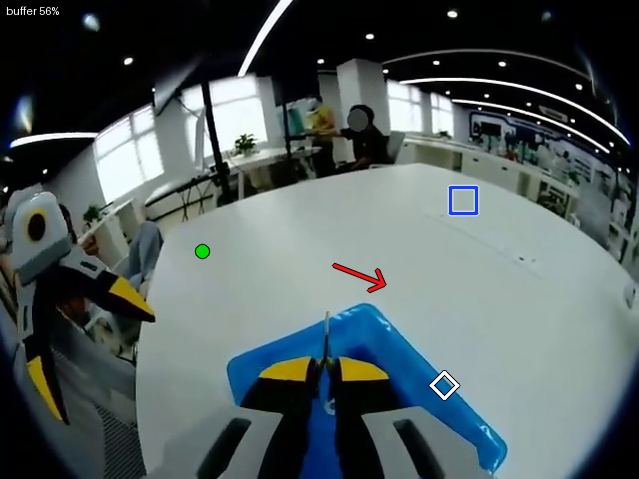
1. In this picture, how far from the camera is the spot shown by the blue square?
49.0 centimeters
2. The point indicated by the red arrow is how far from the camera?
25.8 centimeters
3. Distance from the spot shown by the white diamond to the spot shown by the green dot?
43.7 centimeters
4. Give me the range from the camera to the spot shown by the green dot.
38.1 centimeters
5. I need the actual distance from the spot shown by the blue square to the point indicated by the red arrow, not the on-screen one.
44.4 centimeters
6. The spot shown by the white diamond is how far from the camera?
9.6 centimeters
